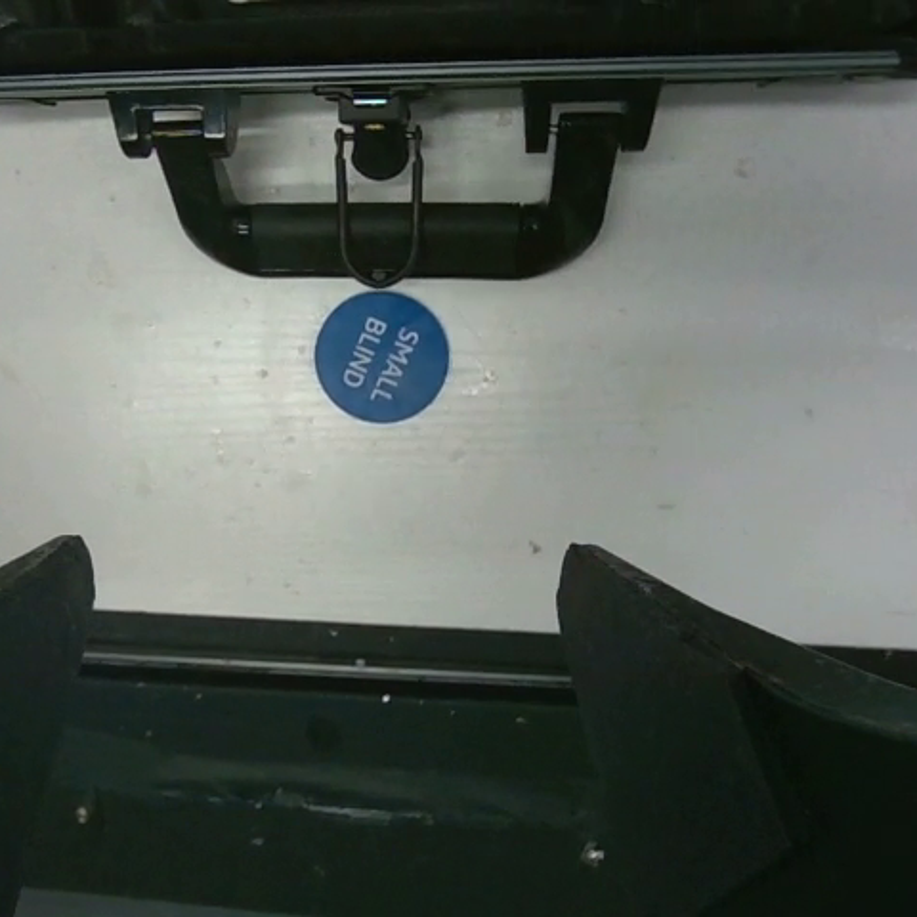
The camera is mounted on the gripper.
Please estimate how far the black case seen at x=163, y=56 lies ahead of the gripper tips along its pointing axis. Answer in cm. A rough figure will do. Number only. 16
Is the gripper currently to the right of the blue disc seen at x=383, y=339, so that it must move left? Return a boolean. False
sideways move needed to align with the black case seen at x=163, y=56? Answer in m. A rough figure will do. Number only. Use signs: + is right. -0.05
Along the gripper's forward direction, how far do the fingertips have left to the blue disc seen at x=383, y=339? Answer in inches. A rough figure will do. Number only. 6
